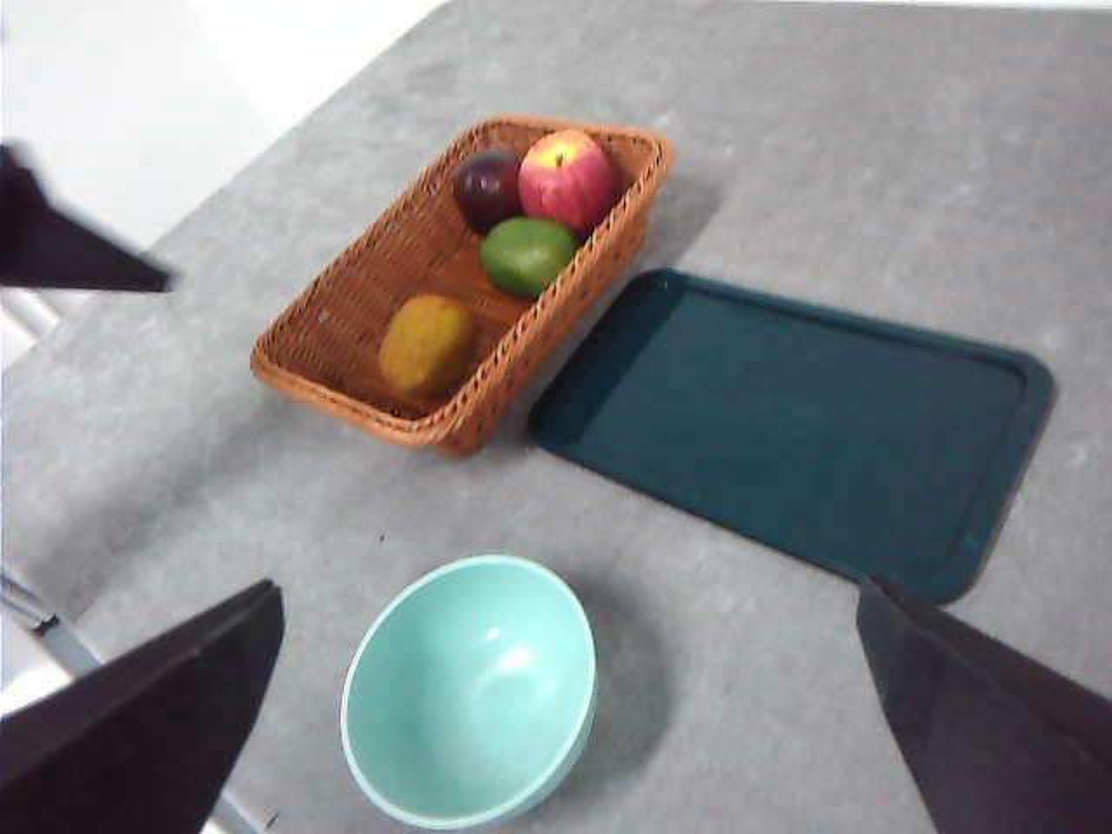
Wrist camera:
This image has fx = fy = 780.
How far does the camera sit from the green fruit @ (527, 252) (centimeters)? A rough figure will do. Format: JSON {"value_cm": 52}
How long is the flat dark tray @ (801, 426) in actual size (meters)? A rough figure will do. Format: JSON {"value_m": 0.27}
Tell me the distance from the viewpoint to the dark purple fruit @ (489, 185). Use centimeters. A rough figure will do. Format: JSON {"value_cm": 57}
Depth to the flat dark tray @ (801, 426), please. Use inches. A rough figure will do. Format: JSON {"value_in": 17}
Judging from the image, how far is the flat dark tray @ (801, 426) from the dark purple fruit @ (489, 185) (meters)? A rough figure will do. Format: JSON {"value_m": 0.28}
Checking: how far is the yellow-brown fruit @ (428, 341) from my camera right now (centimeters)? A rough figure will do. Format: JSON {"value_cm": 51}
